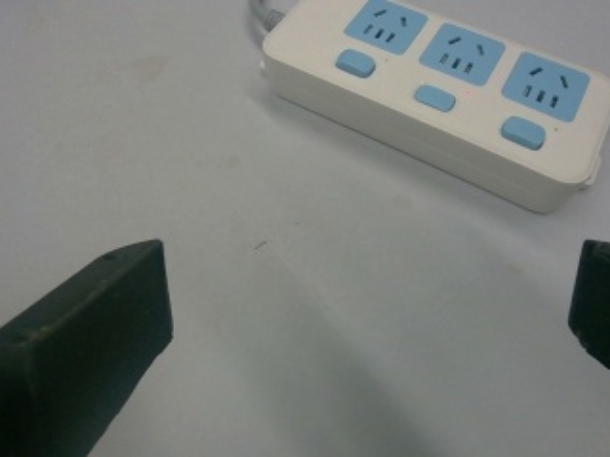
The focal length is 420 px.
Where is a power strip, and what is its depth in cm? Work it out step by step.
Pixel: (492, 109)
Edge pixels: (272, 33), (599, 154)
Apparent size = sqrt((599 - 272)**2 + (154 - 33)**2) = 349 px
Real size ~ 16.4 cm
Distance = focal length * real size / apparent size = 420 * 16.4 / 349 = 19.7 cm
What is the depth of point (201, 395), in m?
0.162
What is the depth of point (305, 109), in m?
0.225
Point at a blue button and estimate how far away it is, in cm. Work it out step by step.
Pixel: (523, 130)
Edge pixels: (505, 123), (543, 142)
Apparent size = sqrt((543 - 505)**2 + (142 - 123)**2) = 42 px
Real size ~ 1.7 cm
Distance = focal length * real size / apparent size = 420 * 1.7 / 42 = 17.0 cm
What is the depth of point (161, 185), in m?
0.206
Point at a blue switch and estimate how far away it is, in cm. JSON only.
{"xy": [429, 96], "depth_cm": 19.0}
